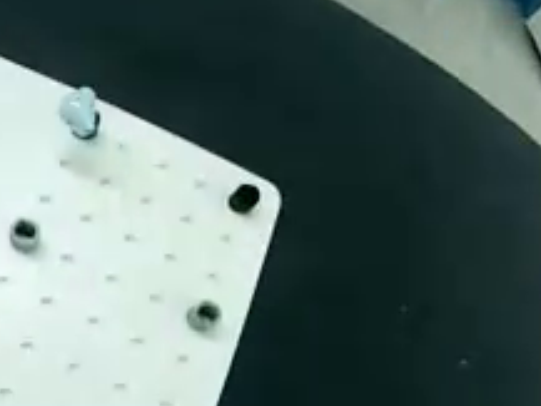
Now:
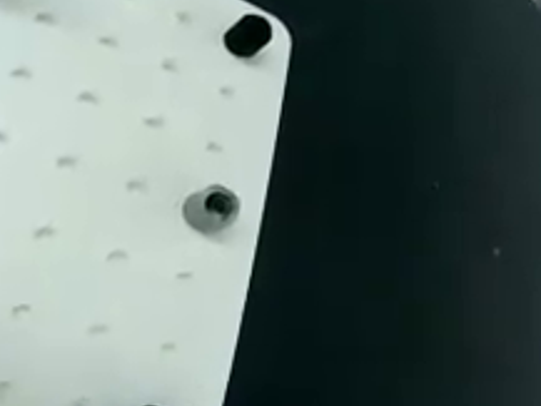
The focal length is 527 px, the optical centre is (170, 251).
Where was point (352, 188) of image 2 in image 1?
[323, 309]
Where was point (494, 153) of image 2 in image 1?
[467, 281]
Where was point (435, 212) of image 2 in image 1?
[398, 330]
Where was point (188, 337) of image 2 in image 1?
[181, 399]
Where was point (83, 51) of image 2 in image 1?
[129, 206]
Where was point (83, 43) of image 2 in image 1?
[129, 201]
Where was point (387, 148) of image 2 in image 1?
[358, 279]
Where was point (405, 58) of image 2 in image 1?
[384, 207]
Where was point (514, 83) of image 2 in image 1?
[498, 220]
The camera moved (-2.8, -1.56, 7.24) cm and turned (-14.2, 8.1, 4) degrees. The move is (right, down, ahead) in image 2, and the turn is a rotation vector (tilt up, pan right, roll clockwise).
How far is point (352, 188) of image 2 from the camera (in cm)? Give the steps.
Match in image 1: (323, 309)
Lens distortion: too large to triangulate
Depth by eye ≈ 18.3 cm
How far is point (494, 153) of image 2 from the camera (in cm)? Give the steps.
Match in image 1: (467, 281)
Lens distortion: too large to triangulate
Depth by eye ≈ 23.1 cm
